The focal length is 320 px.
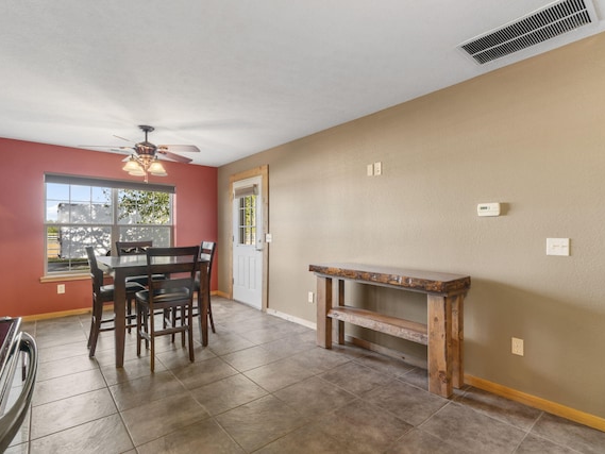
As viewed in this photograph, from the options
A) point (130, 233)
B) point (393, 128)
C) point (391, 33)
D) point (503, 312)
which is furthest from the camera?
point (130, 233)

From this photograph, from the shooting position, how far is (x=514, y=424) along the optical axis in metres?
2.02

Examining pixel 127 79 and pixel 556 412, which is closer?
pixel 556 412

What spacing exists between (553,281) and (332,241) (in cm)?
214

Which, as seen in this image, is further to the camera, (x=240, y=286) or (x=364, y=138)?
(x=240, y=286)

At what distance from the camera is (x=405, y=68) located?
2.42m

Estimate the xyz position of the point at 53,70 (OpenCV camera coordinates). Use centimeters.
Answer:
(-188, -118, 239)

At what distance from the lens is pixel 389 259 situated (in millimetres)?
3174

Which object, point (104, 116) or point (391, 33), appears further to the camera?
point (104, 116)

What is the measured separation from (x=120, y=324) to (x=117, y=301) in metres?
0.21

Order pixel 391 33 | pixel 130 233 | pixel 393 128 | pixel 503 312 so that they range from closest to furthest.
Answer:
pixel 391 33
pixel 503 312
pixel 393 128
pixel 130 233

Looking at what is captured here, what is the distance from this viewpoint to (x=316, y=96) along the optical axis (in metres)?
2.92

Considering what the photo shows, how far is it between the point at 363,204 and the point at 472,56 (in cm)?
163

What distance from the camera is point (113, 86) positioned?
2.65 metres

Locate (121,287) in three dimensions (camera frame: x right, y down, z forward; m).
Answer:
(-1.65, 0.55, 2.89)

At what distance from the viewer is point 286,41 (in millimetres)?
2069

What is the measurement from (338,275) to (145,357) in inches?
79.8

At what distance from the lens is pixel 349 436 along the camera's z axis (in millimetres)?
1901

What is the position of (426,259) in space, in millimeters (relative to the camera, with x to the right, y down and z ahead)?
(1123, 299, 2860)

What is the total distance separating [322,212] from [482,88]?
205cm

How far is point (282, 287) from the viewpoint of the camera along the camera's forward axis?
447 centimetres

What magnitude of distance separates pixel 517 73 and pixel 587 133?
25.7 inches

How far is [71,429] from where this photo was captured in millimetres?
1958
